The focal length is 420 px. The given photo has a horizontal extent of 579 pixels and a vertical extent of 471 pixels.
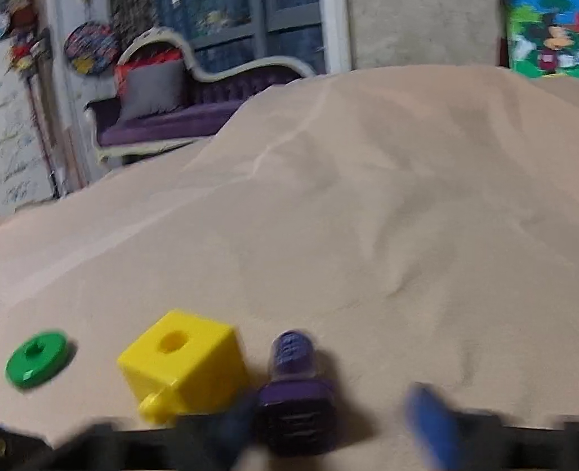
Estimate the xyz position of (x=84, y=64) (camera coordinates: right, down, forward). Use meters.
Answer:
(-1.325, -1.120, 2.310)

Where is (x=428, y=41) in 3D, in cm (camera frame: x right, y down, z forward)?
(26.7, -40.2, 75.9)

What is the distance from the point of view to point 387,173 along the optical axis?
0.39 meters

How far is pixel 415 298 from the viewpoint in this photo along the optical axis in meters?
0.21

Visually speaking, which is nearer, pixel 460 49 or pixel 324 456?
pixel 324 456

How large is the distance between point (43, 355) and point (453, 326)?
22.9cm

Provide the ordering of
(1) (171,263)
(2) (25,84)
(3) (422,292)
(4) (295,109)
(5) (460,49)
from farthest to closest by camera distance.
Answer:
1. (2) (25,84)
2. (5) (460,49)
3. (4) (295,109)
4. (1) (171,263)
5. (3) (422,292)

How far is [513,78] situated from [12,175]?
2937 mm

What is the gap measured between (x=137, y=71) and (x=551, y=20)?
2.19 m

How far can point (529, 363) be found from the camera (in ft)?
0.51

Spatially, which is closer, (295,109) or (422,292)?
(422,292)

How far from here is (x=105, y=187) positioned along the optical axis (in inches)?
28.92

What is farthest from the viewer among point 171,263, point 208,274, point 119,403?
point 171,263

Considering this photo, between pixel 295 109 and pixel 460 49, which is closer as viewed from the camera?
pixel 295 109

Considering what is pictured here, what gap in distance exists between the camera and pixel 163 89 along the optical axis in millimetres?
2225

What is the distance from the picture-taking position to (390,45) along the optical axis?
822 millimetres

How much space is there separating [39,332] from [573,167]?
51.1 cm

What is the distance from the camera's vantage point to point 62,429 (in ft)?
0.54

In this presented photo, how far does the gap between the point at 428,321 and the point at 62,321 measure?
239 millimetres

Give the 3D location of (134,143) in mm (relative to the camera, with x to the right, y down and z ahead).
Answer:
(-821, -495, 2082)

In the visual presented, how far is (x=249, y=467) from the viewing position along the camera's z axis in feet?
0.44

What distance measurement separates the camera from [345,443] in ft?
0.45

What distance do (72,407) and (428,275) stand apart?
0.669 ft
